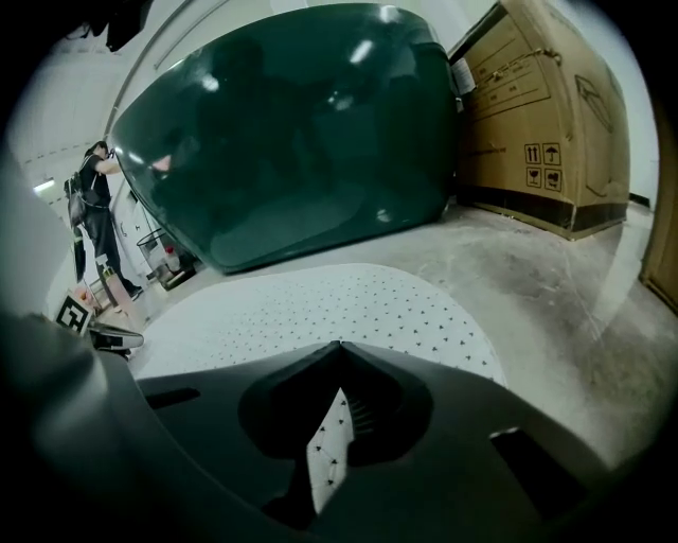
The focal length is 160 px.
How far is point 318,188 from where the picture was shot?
0.996 feet

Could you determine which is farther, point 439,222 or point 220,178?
point 439,222

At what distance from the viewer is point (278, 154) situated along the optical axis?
0.853 ft

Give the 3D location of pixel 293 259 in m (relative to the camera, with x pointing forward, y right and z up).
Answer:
(0.391, -0.118, 0.014)

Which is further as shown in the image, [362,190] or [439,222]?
[439,222]

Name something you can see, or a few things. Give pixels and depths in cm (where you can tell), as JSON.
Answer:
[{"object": "bathtub", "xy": [286, 139], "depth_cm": 24.7}, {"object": "mat", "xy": [317, 308]}]

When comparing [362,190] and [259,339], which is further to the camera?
[362,190]

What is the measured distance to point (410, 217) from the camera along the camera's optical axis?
36.4 centimetres

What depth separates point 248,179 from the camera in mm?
280

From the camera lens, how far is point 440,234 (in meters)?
0.31

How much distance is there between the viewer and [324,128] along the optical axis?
9.64 inches

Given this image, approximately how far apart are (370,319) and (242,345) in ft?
0.51

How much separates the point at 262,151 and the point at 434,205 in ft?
1.35

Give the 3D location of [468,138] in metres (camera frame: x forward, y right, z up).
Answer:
(0.347, 0.407, 0.404)

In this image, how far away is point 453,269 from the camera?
0.648ft

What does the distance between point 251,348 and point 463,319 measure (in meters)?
0.23

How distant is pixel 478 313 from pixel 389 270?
0.13 m

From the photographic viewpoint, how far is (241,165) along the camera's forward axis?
0.861 ft
